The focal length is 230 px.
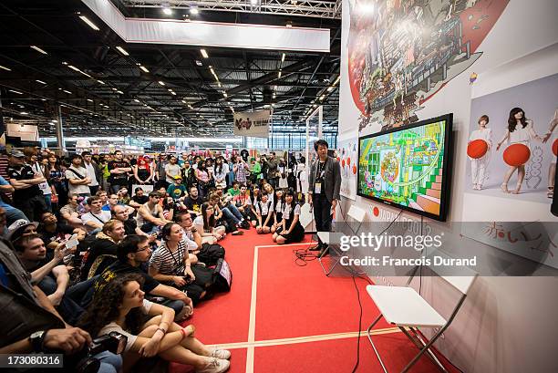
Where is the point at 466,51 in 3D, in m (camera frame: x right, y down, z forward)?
(1.39, -1.00, 1.68)

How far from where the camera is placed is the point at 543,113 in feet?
3.92

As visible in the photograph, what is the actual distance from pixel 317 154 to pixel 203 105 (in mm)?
12481

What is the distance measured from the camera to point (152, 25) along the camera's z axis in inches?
191

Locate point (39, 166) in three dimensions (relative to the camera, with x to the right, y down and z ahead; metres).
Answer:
(-4.95, -0.41, 4.70)

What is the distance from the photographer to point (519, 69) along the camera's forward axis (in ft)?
4.29

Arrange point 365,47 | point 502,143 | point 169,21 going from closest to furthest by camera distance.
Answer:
point 502,143 → point 365,47 → point 169,21

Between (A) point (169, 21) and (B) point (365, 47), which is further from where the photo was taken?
(A) point (169, 21)

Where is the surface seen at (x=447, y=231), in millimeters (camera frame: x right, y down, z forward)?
(1408, 374, 1904)

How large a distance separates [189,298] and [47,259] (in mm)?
1571

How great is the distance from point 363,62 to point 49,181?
22.8 feet

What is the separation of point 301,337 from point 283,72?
8.52 metres

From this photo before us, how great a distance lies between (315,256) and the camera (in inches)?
159

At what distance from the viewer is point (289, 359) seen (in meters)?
1.94

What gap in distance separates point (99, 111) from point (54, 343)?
19167 millimetres

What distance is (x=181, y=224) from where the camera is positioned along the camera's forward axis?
10.6ft

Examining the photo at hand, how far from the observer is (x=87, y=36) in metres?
6.10

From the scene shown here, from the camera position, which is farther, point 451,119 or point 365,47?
point 365,47

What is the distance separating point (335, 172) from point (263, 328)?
245 cm

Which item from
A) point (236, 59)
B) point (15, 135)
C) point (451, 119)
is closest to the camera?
point (451, 119)

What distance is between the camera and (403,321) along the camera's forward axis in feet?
5.16

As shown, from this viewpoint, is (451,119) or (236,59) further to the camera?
(236,59)

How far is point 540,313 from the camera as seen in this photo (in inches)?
49.8
